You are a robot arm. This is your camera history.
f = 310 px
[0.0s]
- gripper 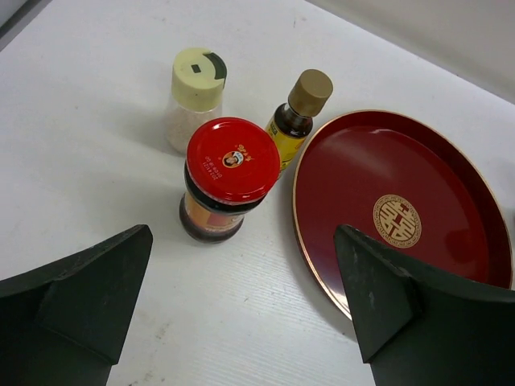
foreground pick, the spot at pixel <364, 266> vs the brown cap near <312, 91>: spot at pixel <364, 266>
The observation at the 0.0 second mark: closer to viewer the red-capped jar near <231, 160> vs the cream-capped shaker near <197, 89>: red-capped jar
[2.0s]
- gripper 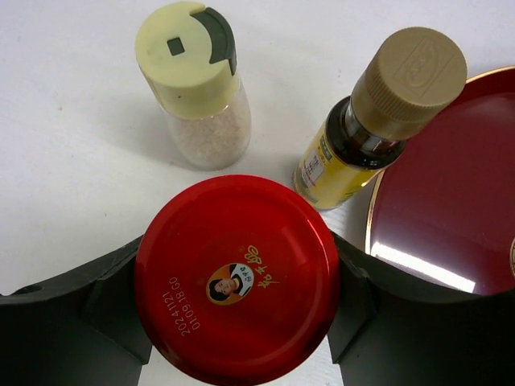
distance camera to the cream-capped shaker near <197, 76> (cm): 14.3
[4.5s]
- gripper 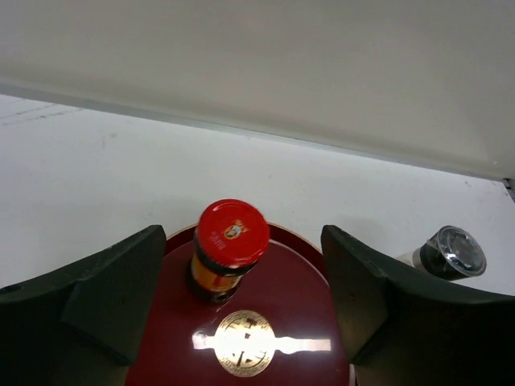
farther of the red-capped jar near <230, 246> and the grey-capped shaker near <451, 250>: grey-capped shaker
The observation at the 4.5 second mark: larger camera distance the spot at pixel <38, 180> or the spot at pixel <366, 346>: spot at pixel <38, 180>
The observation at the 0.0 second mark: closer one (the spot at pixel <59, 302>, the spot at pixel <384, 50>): spot at pixel <59, 302>
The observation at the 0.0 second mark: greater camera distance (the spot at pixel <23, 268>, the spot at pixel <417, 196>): spot at pixel <417, 196>
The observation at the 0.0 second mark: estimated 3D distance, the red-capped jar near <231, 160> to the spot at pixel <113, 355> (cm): 13.6
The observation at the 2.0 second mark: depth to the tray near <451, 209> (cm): 23.6
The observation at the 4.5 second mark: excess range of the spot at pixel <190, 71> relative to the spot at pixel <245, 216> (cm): 18.2
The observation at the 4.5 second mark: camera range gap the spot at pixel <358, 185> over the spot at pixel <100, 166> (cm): 11.5
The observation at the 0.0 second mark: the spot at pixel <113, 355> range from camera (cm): 11.2
